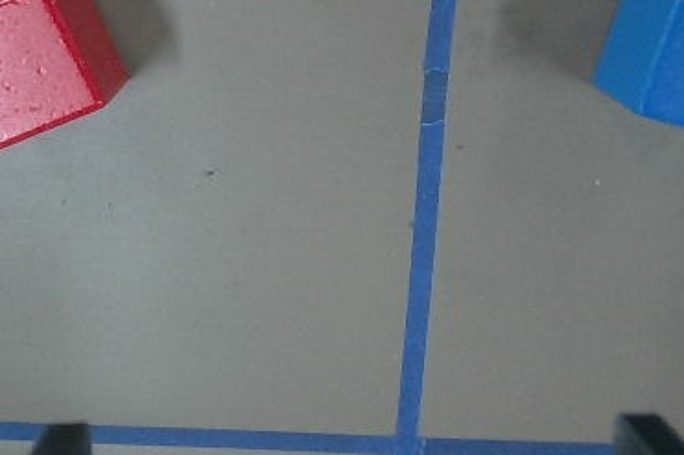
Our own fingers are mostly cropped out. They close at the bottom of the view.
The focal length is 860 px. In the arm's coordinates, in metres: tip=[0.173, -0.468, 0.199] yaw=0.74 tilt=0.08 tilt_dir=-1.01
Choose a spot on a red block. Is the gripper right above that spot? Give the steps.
Red block: pixel (28, 63)
Going straight down, the gripper lands at: (320, 171)
Offset right in the picture ≈ -0.104 m
Offset up in the picture ≈ 0.054 m
Picture right, in the arm's axes = (cos(yaw), sin(yaw)) = (cos(0.74), sin(0.74)) = (0.738, 0.674)
Picture up, in the arm's axes = (-sin(yaw), cos(yaw)) = (-0.674, 0.738)
Move = offset right × picture right + offset up × picture up = -0.104 × (0.738, 0.674) + 0.054 × (-0.674, 0.738) = (-0.113, -0.030) m
Target = tip + move = (0.173, -0.468) + (-0.113, -0.030) = (0.060, -0.498) m
Length of the move = √((-0.113)² + (-0.030)²) = 0.117 m
Lined up (within 0.02 m)? 0.117 ≥ 0.02, so no
